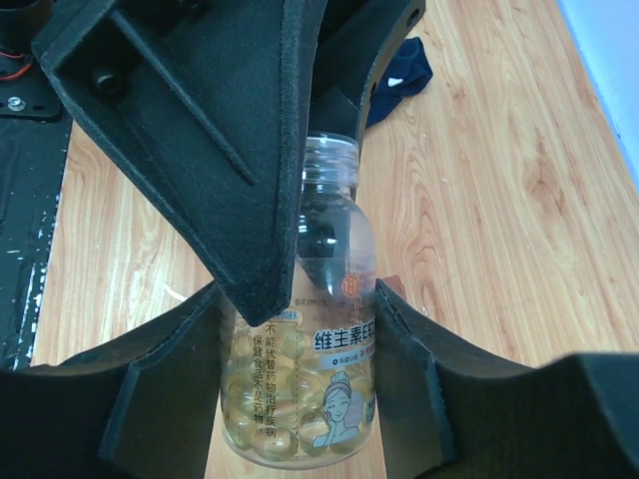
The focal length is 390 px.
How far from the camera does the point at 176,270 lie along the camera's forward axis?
1.178ft

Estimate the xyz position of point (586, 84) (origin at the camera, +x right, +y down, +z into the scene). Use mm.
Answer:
(420, -238, 597)

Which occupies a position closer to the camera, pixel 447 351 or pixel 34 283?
pixel 447 351

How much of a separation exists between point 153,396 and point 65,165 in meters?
0.381

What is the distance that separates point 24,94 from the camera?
38.4cm

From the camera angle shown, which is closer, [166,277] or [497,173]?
[166,277]

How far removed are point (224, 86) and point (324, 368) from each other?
0.257 feet

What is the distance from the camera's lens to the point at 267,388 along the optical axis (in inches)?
4.31

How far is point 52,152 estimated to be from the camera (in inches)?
14.78

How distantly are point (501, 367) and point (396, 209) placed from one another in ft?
1.242

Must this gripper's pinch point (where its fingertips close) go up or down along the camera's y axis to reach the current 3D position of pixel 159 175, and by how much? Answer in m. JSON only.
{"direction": "up", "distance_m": 0.035}

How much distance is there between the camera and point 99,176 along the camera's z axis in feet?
1.237

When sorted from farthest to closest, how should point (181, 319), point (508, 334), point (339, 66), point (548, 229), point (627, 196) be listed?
point (627, 196), point (548, 229), point (508, 334), point (339, 66), point (181, 319)

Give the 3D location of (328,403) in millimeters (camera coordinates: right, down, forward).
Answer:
(3, 46, 107)

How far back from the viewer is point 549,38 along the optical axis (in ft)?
2.039

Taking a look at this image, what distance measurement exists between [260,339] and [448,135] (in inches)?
17.95

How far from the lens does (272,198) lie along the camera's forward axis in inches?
3.67

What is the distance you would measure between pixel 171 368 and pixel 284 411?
0.037 meters

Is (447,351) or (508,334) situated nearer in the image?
(447,351)

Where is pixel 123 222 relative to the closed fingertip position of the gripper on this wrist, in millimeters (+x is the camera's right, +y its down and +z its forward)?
(-176, -34, 216)

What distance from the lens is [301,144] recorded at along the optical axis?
9.1 cm

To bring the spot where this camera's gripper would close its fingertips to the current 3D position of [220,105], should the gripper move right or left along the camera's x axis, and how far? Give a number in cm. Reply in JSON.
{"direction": "left", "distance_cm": 1.7}

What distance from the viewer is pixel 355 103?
146mm

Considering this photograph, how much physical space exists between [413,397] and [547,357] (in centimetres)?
41.1

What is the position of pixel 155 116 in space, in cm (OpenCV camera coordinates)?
(-4.1, -3.1, 9.9)

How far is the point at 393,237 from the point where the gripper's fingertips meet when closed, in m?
0.288

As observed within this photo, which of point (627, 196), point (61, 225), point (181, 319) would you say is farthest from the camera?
point (627, 196)
